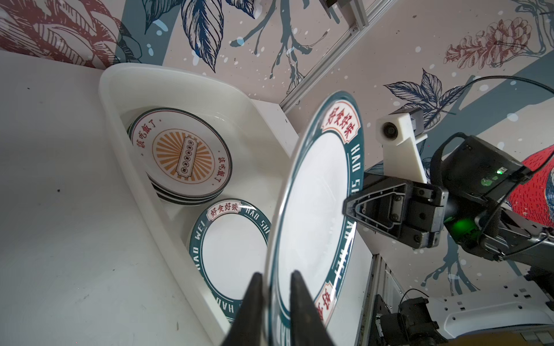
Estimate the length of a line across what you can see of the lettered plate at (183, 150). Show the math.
Physical size: about 18.2 cm
Opposite edges: (161, 108), (206, 199)
Apparent size = sqrt((206 - 161)^2 + (199 - 108)^2) = 102 px
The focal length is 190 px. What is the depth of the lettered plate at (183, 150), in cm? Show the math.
Distance from the camera = focal length * physical size / apparent size = 190 * 18.2 / 102 = 33.9 cm
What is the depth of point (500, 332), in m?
0.39
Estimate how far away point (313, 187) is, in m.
0.15
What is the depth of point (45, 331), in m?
0.18
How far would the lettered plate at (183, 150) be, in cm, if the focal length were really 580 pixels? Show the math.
Distance from the camera = focal length * physical size / apparent size = 580 * 18.2 / 102 = 103.5 cm
